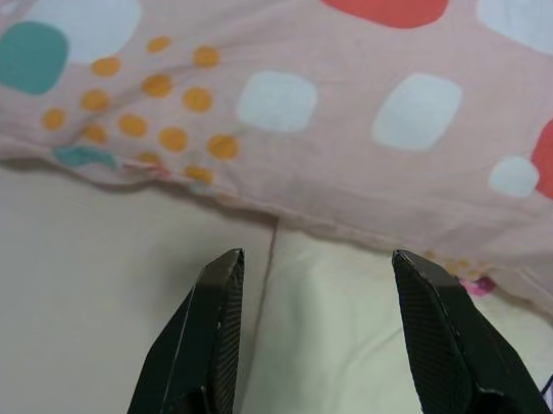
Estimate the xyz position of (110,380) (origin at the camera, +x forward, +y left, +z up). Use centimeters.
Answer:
(27.8, 11.2, -11.8)

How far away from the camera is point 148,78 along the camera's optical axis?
224 mm

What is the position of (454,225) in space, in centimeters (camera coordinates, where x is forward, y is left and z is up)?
(22.6, -10.0, -1.1)

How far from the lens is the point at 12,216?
0.307 m

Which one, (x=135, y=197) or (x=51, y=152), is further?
(x=135, y=197)

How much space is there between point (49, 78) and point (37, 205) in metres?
0.115

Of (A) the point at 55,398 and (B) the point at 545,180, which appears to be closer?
(B) the point at 545,180

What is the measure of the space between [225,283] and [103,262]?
241 mm

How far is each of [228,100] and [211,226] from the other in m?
0.121

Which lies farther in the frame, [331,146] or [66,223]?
[66,223]

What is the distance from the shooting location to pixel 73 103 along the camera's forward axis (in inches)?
9.24

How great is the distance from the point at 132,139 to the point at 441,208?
0.178m

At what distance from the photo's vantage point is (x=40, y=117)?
24.3 centimetres

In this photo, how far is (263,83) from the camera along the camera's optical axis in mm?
219

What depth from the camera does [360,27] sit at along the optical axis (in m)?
0.217

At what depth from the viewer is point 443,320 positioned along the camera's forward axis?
0.078m

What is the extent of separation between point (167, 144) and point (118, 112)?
0.104 feet

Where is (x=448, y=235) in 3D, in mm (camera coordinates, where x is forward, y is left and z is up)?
(231, -98, -16)

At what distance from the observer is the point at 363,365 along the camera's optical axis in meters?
0.261

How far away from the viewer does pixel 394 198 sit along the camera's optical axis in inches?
8.83

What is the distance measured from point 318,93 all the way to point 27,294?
0.244m
